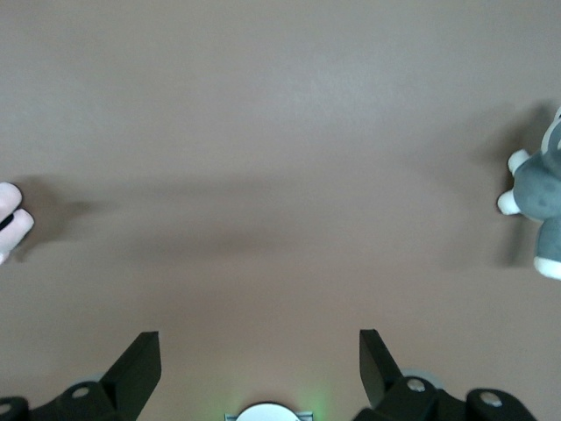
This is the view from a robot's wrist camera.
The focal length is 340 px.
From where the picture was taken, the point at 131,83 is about 556 millimeters away.
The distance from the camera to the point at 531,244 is 615 millimeters.
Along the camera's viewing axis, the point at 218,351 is 674 millimeters out.
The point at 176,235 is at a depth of 618 millimeters.
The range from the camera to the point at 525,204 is 541 millimeters.
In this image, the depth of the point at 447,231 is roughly 611 millimeters.
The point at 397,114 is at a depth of 563 millimeters.
